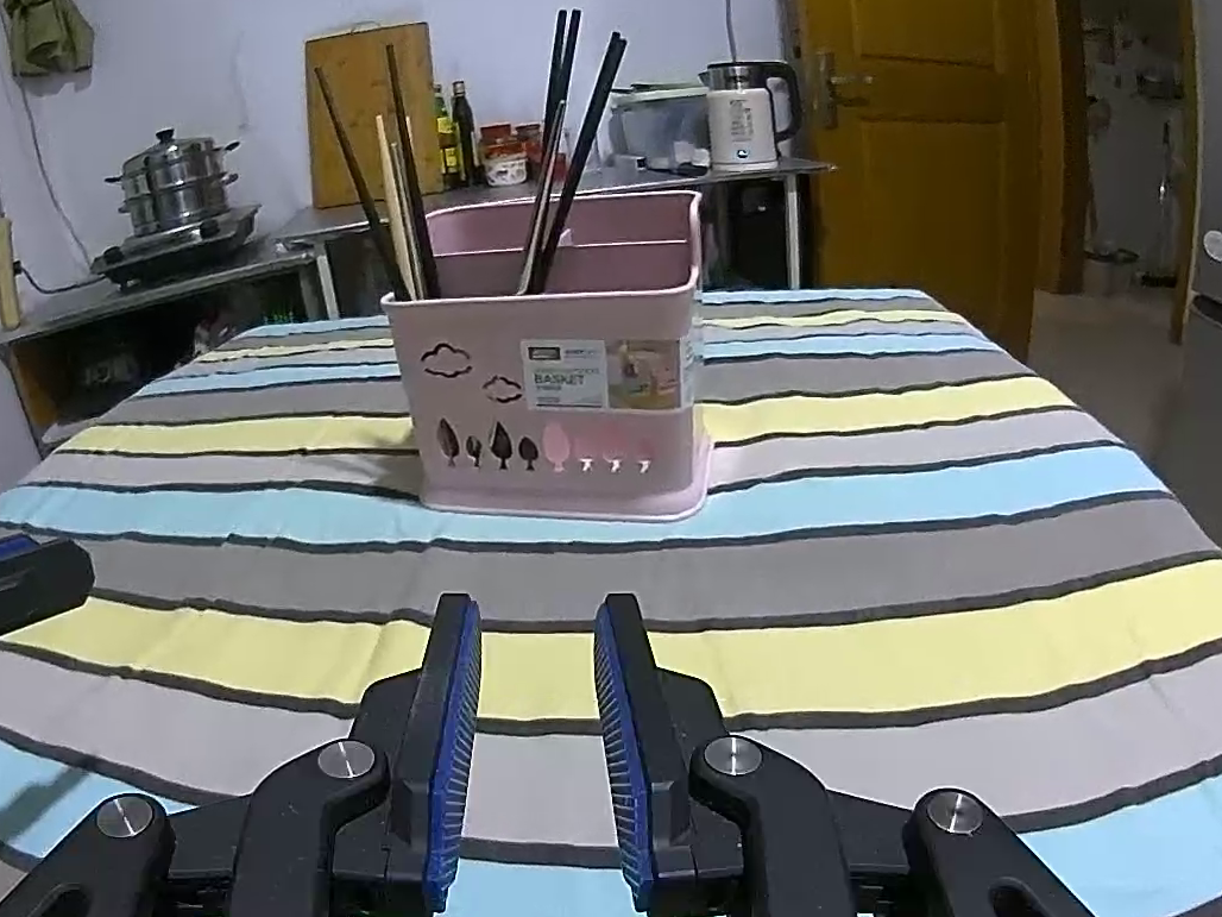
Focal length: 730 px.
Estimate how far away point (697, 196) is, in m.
0.342
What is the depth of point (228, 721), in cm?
24.6
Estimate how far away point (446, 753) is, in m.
0.083
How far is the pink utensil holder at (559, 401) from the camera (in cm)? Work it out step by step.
Real size ≈ 14.1 cm
Edge pixels: (399, 368), (698, 354)
Apparent size = √((698 - 399)² + (368 - 354)²) = 299 px
Distance from the camera = focal length × real size / apparent size = 730 × 14.1 / 299 = 34.4 cm
